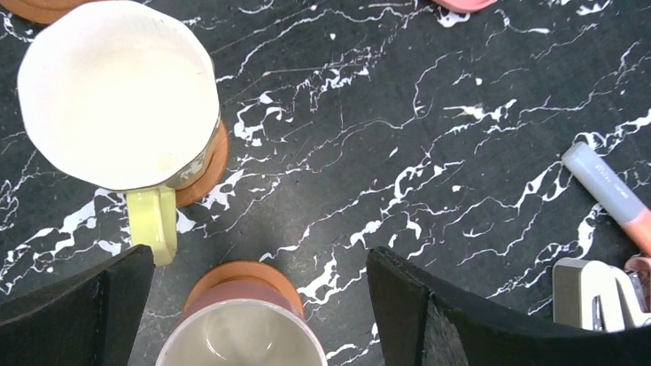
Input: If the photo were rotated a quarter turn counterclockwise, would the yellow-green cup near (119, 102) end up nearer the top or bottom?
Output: bottom
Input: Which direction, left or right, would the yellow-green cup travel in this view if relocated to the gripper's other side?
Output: right
